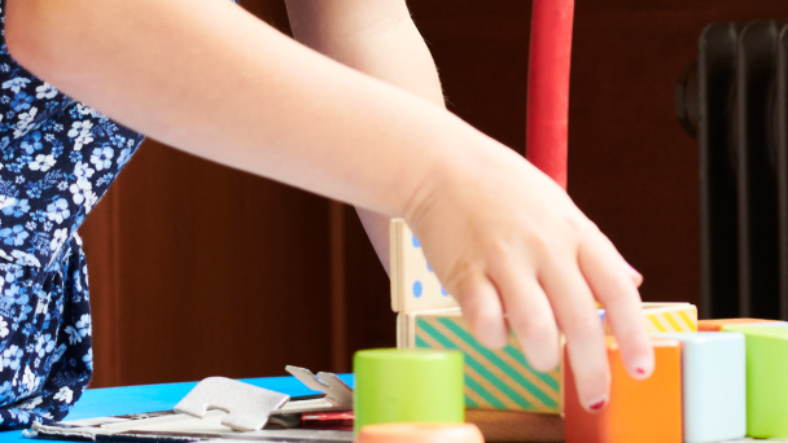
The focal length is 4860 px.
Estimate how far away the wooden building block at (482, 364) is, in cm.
202.2
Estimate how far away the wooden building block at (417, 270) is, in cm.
203.2
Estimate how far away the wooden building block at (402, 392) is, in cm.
191.7
